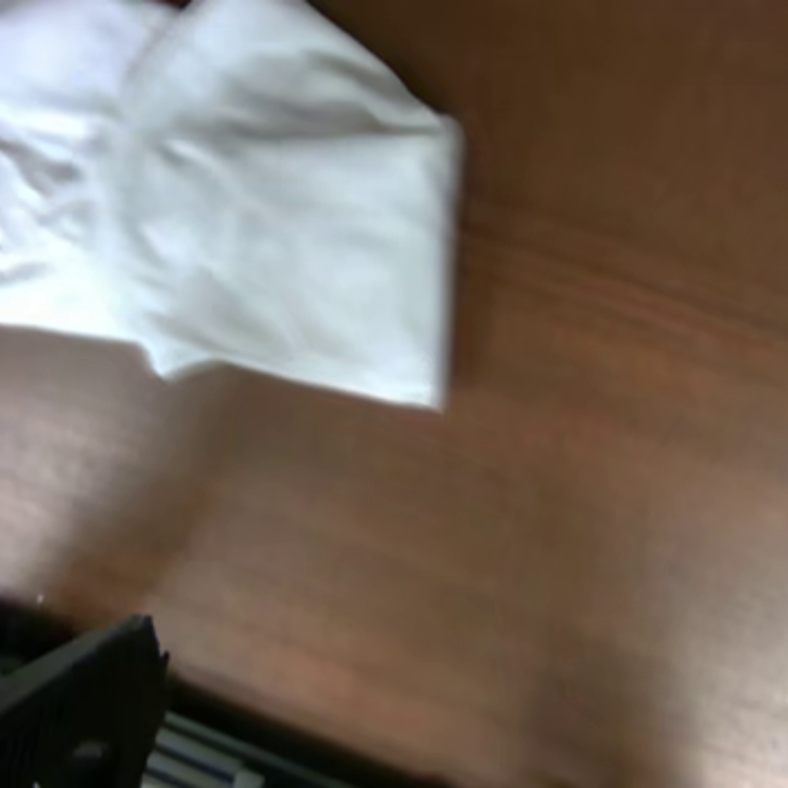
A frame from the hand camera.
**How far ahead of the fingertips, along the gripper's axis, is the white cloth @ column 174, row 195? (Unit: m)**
about 0.341m

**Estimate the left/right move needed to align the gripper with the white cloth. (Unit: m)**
0.181m left

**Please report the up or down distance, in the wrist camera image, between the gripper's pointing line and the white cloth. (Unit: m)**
0.005m up

